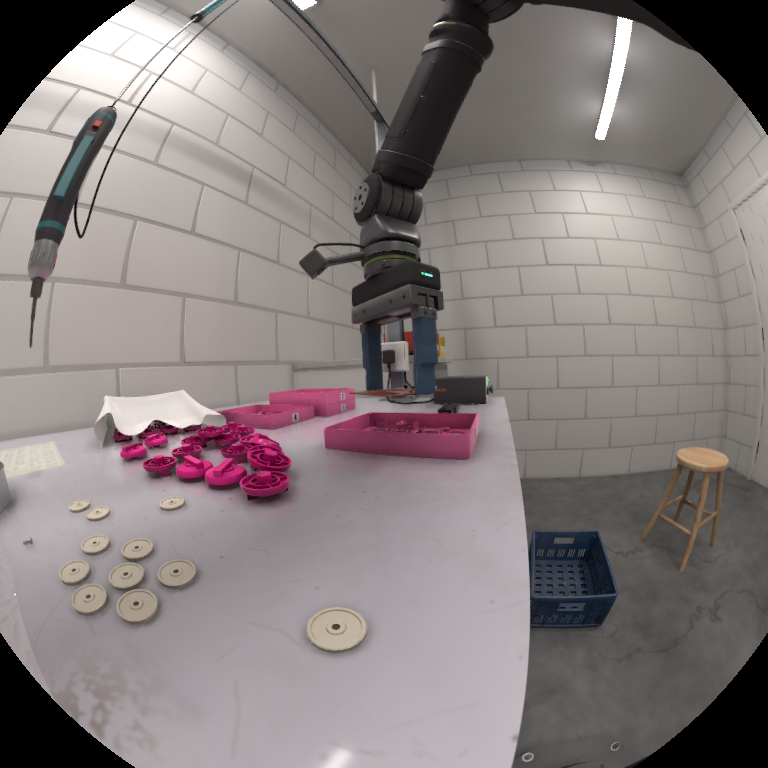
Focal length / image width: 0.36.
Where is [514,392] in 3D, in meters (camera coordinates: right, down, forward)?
(0.929, 0.060, 1.812)

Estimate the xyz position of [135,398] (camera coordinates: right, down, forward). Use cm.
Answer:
(-60.4, 3.5, 47.7)

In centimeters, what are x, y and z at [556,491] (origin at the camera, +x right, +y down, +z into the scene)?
(115.8, 72.2, 150.2)

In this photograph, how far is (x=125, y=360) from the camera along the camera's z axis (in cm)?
52.1

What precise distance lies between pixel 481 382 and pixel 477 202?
1900 millimetres

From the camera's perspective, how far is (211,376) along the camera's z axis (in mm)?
810

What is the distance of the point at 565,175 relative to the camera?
57.01 inches

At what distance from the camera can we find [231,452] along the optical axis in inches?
10.77

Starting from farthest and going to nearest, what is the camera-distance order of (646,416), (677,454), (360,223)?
1. (646,416)
2. (677,454)
3. (360,223)

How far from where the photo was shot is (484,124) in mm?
1248

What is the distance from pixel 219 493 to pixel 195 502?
2.5cm

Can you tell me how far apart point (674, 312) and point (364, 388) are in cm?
237.4

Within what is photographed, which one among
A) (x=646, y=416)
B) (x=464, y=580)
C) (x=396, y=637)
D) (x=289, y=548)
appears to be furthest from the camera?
(x=646, y=416)

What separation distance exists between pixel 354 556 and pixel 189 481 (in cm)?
19.1

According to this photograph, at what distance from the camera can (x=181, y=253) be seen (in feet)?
2.157

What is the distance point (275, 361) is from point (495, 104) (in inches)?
83.37

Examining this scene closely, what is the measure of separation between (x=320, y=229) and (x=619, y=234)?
2.194 metres

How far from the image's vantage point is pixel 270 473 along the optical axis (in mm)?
200

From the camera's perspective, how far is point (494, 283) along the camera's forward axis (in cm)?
181.1

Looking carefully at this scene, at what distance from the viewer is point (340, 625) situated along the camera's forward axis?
74 millimetres

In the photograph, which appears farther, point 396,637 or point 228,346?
point 228,346

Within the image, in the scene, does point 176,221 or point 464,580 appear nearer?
point 464,580

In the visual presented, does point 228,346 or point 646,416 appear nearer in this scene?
point 228,346
